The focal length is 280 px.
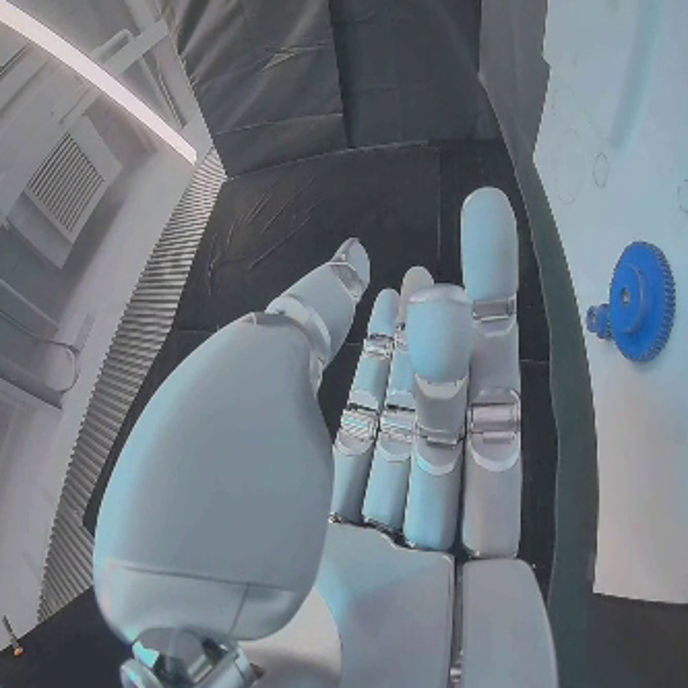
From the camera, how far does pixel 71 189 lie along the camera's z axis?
1.54 metres

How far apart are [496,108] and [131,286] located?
2.01 meters

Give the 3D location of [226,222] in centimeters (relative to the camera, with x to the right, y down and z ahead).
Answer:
(-53.0, -45.6, 118.7)

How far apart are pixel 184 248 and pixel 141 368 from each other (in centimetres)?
59.6

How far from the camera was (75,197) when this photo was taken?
1593 millimetres

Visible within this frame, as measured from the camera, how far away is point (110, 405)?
48.72 inches

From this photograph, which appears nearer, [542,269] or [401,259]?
[542,269]

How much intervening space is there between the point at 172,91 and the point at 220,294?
2282 mm

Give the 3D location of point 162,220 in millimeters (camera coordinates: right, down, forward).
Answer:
(-1222, -702, 1620)

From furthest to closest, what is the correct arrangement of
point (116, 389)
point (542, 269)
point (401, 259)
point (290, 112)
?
point (116, 389), point (290, 112), point (401, 259), point (542, 269)

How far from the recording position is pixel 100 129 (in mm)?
1652

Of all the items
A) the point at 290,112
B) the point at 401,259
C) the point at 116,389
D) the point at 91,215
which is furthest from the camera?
the point at 91,215

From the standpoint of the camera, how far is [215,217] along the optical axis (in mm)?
1238

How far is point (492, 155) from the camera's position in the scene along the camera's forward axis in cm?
79.4

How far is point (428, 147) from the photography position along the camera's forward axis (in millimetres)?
897

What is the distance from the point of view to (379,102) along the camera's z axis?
2.867 feet

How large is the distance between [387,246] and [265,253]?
0.46m

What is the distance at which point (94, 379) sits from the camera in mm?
1337

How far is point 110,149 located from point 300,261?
8.063 ft

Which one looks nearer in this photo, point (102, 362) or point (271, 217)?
point (271, 217)

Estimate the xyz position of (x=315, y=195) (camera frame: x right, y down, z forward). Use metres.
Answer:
(-0.100, -0.449, 1.013)

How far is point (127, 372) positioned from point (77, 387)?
1.991 feet

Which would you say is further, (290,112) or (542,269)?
(290,112)
